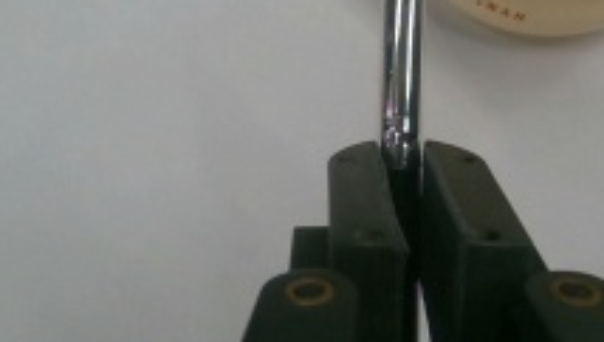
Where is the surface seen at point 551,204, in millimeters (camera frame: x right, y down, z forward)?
(82, 11, 196)

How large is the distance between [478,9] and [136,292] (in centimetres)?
14.6

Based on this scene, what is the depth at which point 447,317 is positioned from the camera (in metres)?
0.079

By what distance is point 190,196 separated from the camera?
0.691 feet

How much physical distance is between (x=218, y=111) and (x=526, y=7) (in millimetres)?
110

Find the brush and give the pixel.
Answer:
(405,12)

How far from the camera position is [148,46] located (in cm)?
23.4

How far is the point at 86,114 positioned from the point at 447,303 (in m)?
0.180

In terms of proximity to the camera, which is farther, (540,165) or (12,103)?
(12,103)

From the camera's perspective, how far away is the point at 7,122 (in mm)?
229

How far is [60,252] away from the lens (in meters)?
0.209

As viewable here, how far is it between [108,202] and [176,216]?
25 mm

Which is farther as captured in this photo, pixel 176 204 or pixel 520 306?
pixel 176 204

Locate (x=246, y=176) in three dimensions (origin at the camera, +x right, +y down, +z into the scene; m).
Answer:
(-0.018, 0.002, 0.211)

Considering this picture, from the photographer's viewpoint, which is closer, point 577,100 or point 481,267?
point 481,267

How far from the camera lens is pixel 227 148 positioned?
0.707ft

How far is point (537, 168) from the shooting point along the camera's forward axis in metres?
0.200

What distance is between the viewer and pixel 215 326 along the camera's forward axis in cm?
19.4
